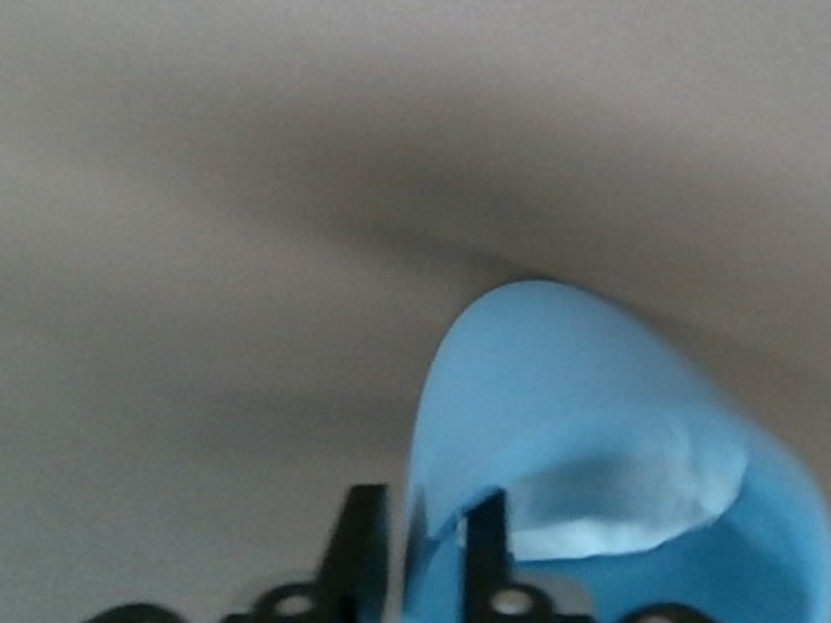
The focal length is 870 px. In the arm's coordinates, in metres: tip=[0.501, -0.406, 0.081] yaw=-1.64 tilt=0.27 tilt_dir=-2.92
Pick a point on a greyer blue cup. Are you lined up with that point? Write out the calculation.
Greyer blue cup: pixel (646, 492)
Where the gripper would land: (424, 537)
Error right in the image ≈ 0.051 m
Error up in the image ≈ -0.016 m (measured in the arm's xy plane; from this camera angle, the point appears above the landing spot)
Image right, in the arm's axes = (cos(yaw), sin(yaw)) = (cos(-1.64), sin(-1.64)) = (-0.069, -0.998)
Image up, in the arm's axes = (-sin(yaw), cos(yaw)) = (0.998, -0.069)
Move = error right × image right + error up × image up = 0.051 × (-0.069, -0.998) + (-0.016) × (0.998, -0.069) = (-0.019, -0.050) m
Goal = tip + move = (0.501, -0.406) + (-0.019, -0.050) = (0.482, -0.456) m
Length of the move = √((-0.019)² + (-0.050)²) = 0.053 m
Lined up (within 0.02 m)? 0.053 ≥ 0.02, so no
